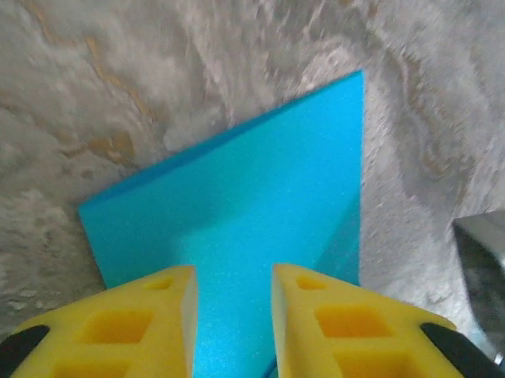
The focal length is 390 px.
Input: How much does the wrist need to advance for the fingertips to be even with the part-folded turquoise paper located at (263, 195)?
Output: Around 0.028 meters.
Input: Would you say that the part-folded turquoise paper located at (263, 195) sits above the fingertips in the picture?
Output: Yes.
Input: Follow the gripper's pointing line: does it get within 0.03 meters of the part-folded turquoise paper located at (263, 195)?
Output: Yes.
